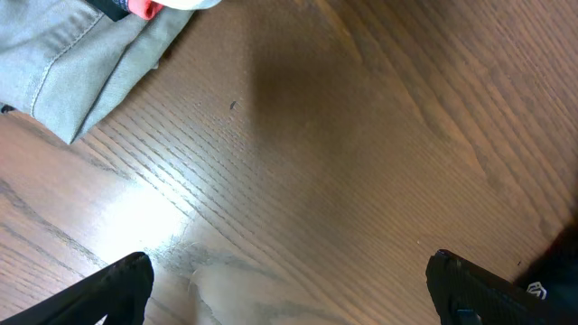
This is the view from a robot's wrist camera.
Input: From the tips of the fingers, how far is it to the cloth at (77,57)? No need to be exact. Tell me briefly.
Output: Distance is 16 centimeters.
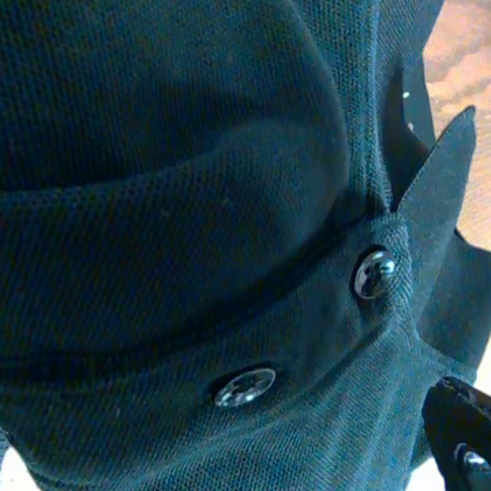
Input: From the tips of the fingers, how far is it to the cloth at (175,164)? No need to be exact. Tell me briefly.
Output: Distance is 5 centimeters.
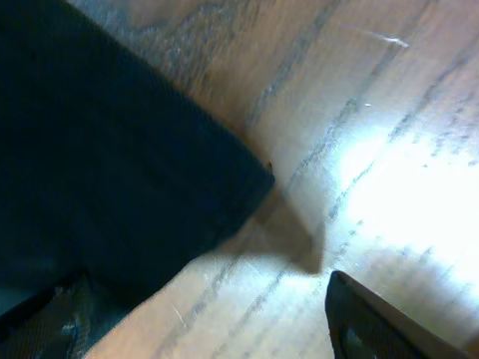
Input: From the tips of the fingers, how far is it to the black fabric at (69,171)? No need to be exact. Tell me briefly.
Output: Distance is 5 centimeters.
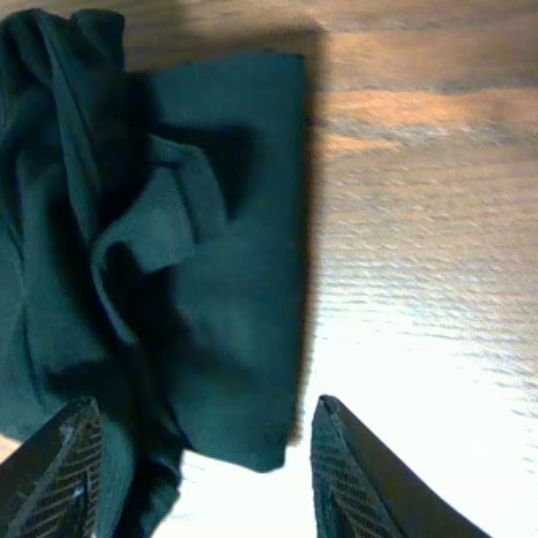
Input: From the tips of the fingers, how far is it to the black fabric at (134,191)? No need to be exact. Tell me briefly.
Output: Distance is 14 centimeters.
